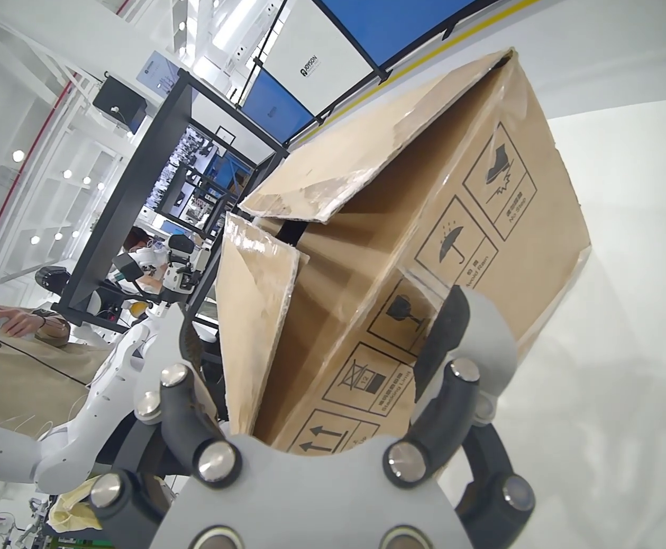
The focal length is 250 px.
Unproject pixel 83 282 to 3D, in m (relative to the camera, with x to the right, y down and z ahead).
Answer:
(-0.763, 0.029, 0.721)

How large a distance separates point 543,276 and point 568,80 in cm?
143.5

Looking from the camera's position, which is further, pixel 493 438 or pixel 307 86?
pixel 307 86

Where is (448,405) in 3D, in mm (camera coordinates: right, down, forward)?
(30, 35, 68)

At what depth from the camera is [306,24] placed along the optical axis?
2.324 m

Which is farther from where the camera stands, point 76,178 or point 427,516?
point 76,178

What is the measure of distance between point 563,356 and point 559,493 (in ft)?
0.274

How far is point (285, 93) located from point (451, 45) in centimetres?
217.3

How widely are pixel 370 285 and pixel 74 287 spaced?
3.079ft

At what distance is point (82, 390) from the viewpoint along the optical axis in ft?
2.216

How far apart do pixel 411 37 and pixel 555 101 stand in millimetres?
1654

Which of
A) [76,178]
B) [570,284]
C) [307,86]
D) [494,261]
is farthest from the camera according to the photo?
[76,178]

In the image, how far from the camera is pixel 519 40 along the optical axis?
4.334ft

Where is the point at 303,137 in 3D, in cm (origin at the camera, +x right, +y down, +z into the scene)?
(-47.6, -201.7, 382.1)

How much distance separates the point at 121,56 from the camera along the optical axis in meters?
2.616

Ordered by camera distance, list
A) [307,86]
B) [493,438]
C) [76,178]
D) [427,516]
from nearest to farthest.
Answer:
[427,516], [493,438], [307,86], [76,178]

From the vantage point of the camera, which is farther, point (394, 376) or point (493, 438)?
point (394, 376)

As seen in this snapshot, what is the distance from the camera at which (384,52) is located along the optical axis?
227.3 centimetres

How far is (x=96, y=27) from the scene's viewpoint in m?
2.409

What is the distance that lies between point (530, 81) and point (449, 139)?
1598 millimetres

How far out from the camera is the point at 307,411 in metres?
0.119

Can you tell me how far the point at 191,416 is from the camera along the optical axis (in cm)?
6.6

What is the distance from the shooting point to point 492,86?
0.387ft
